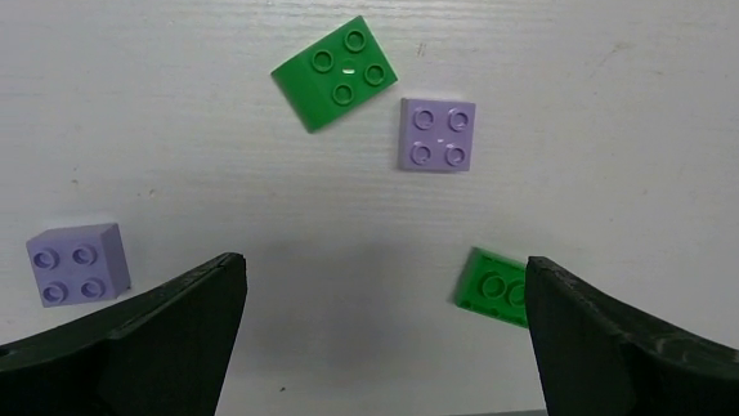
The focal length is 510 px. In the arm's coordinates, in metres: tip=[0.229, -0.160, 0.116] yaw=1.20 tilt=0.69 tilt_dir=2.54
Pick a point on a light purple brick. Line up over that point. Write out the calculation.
Light purple brick: at (80, 265)
Going straight down, the gripper lands at: (353, 198)
Error right in the picture ≈ -0.122 m
Error up in the picture ≈ -0.023 m
Picture right, in the arm's axes = (cos(yaw), sin(yaw)) = (cos(1.20), sin(1.20)) = (0.362, 0.932)
Picture up, in the arm's axes = (-sin(yaw), cos(yaw)) = (-0.932, 0.362)
Move = error right × picture right + error up × picture up = -0.122 × (0.362, 0.932) + (-0.023) × (-0.932, 0.362) = (-0.023, -0.122) m
Goal = tip + move = (0.229, -0.160) + (-0.023, -0.122) = (0.206, -0.282) m
Distance to move = √((-0.023)² + (-0.122)²) = 0.124 m
Already lined up (within 0.02 m)? 0.124 ≥ 0.02, so no
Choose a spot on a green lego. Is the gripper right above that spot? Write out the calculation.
Green lego: at (343, 70)
Going straight down, the gripper lands at: (353, 198)
Error right in the picture ≈ -0.005 m
Error up in the picture ≈ 0.060 m
Picture right, in the arm's axes = (cos(yaw), sin(yaw)) = (cos(1.20), sin(1.20)) = (0.362, 0.932)
Picture up, in the arm's axes = (-sin(yaw), cos(yaw)) = (-0.932, 0.362)
Move = error right × picture right + error up × picture up = -0.005 × (0.362, 0.932) + 0.060 × (-0.932, 0.362) = (-0.058, 0.017) m
Goal = tip + move = (0.229, -0.160) + (-0.058, 0.017) = (0.171, -0.143) m
Distance to move = √((-0.058)² + 0.017²) = 0.060 m
Lined up (within 0.02 m)? 0.060 ≥ 0.02, so no
